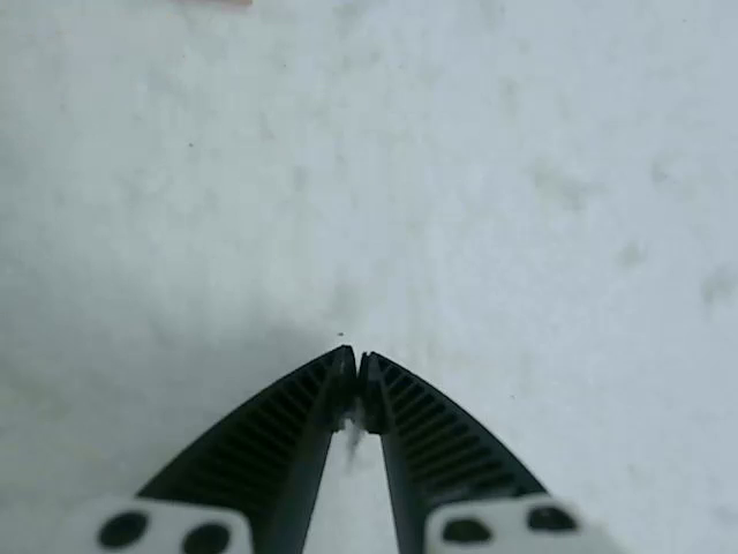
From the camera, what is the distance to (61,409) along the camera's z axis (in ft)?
0.450

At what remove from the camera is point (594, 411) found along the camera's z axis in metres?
0.178

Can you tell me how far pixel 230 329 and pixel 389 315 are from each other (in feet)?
0.155

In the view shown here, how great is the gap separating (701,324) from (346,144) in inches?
5.66

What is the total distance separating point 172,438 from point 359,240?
0.077 meters

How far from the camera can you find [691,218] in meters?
0.187

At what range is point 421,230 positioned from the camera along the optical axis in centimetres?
16.5

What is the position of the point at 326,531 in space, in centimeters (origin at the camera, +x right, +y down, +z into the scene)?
(-1.5, 7.3, 15.1)

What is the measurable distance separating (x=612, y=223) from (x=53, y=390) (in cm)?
17.7

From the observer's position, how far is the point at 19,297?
5.37 inches

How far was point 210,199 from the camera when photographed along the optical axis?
15.0 centimetres

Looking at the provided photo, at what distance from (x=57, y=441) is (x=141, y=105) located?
0.307 ft

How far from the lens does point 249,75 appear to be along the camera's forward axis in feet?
0.508

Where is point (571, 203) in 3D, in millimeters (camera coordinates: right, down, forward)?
(65, -25, 179)

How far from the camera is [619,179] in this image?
0.179 m

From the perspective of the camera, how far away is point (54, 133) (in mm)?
141

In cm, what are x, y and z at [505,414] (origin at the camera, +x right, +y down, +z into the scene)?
(4.1, 4.5, 16.9)

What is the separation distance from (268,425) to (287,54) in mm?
112
